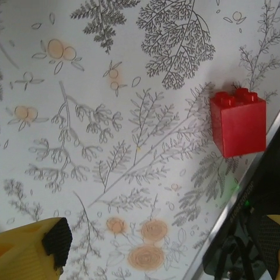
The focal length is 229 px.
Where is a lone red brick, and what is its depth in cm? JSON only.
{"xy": [238, 122], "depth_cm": 15.6}
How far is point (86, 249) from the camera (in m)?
0.24
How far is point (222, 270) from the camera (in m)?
0.25
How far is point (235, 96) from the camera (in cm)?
16.9
